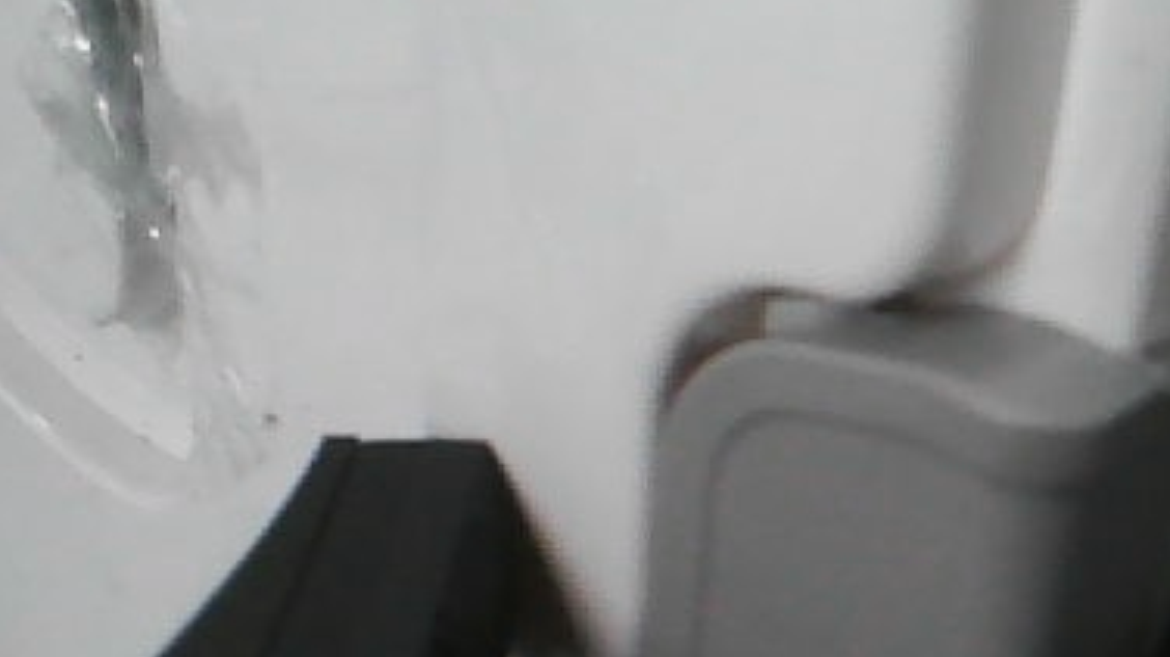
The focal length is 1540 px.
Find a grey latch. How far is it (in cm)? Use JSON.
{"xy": [931, 521], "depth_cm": 7.9}
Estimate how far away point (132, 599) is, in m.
0.175
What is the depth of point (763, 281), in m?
0.088
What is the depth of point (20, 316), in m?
0.163
